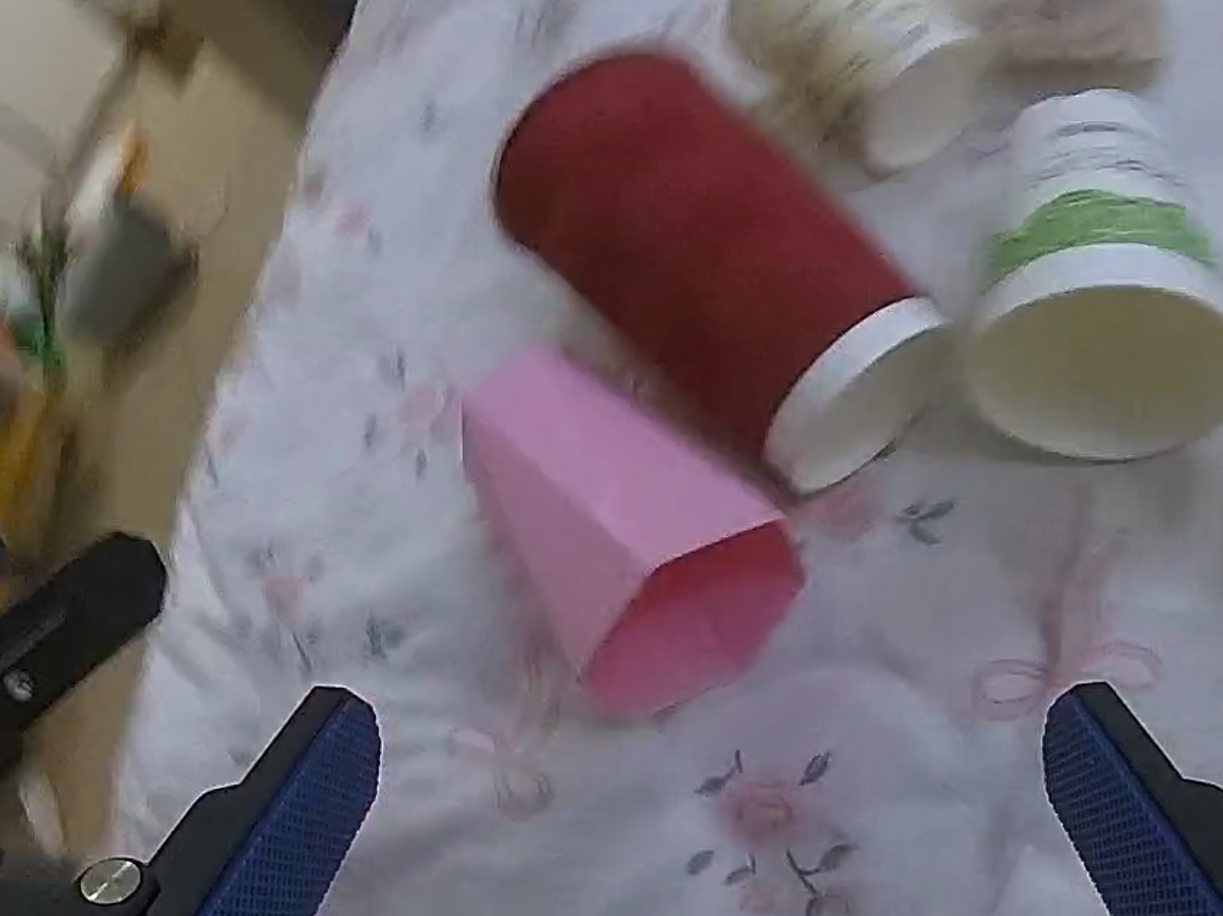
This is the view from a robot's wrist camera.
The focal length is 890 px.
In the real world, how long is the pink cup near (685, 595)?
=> 11.0 cm
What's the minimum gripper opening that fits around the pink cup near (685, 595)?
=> 5.4 cm
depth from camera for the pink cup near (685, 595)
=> 24.5 cm
